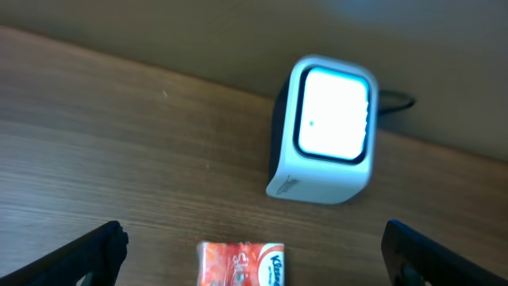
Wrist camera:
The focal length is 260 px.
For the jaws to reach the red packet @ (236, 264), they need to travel 1.5 centimetres to the left, 12.7 centimetres down and 8.8 centimetres forward.
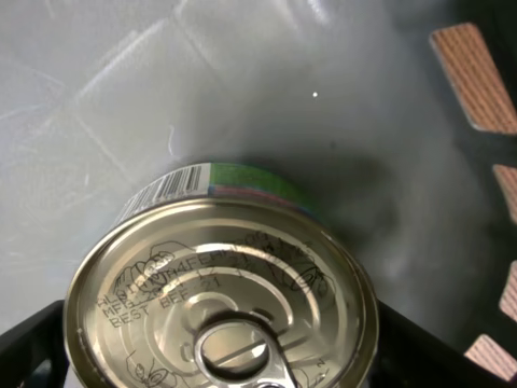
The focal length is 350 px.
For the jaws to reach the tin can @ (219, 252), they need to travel 0.1 centimetres to the right, 3.1 centimetres up and 1.3 centimetres back.
